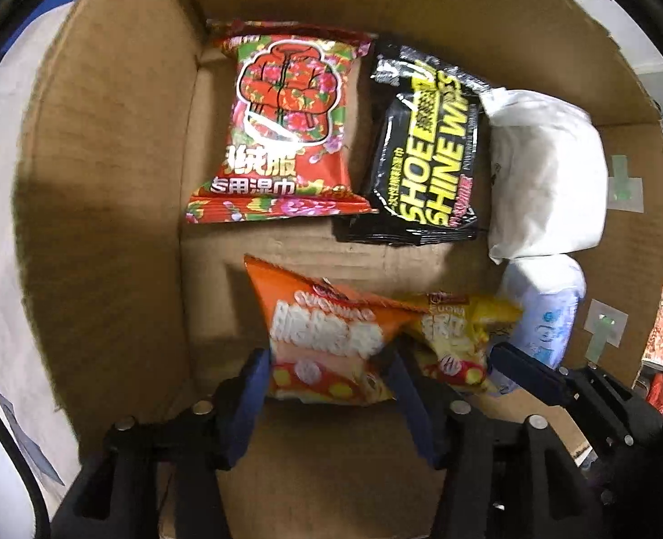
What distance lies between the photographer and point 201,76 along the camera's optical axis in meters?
0.119

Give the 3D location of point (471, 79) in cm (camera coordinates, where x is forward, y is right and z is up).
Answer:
(12.8, 8.8, 12.1)

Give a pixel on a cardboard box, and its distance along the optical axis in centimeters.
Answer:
(115, 199), 7.7 centimeters

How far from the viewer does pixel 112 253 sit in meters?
0.078

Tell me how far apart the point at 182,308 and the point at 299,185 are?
0.099m

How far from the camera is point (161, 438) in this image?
5.9cm

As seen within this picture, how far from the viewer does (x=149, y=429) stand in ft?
0.201

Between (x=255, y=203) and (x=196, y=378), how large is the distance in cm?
12.2

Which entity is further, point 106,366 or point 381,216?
point 381,216

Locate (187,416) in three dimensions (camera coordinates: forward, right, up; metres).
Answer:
(0.068, -0.044, -0.045)

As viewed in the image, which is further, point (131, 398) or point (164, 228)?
point (164, 228)

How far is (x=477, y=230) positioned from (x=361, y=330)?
0.334 feet

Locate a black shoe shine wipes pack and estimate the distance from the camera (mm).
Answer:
(431,154), 132 mm

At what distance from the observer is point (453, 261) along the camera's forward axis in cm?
16.9

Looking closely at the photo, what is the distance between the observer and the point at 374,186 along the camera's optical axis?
13.1 cm

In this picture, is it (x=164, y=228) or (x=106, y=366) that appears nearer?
(x=106, y=366)

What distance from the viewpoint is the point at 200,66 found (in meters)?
0.118

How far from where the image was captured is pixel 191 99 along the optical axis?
12.1cm

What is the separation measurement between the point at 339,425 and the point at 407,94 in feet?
0.629

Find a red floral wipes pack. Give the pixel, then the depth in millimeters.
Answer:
[287,127], 106 millimeters

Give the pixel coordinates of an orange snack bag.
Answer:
(323, 340)
